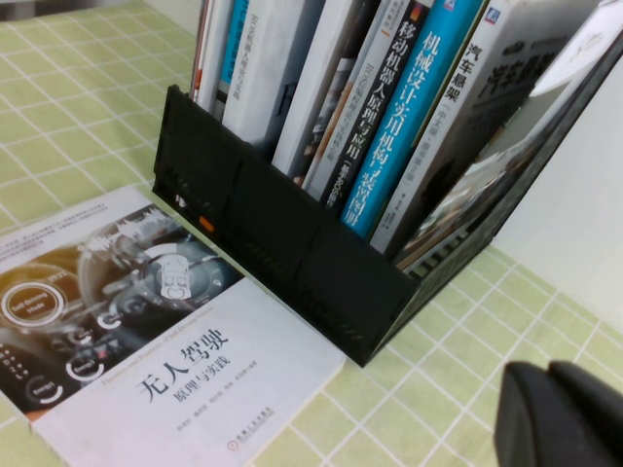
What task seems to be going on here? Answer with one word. Shelving
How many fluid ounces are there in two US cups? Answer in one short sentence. Two US cups hold 16 US fluid ounces.
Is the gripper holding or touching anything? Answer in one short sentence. No, the gripper doesn't appear to be holding or touching anything.
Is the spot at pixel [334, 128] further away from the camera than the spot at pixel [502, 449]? yep
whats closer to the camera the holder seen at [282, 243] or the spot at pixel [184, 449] the spot at pixel [184, 449]
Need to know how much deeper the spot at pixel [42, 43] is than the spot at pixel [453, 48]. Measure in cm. 31.2 centimetres
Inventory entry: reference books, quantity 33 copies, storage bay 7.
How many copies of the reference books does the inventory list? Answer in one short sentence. The inventory lists 33 copies.
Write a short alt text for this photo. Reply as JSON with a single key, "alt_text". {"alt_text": "Books standing in a black holder on a green gridded surface, with another book lying flat beside it"}
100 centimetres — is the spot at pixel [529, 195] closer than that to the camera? yep
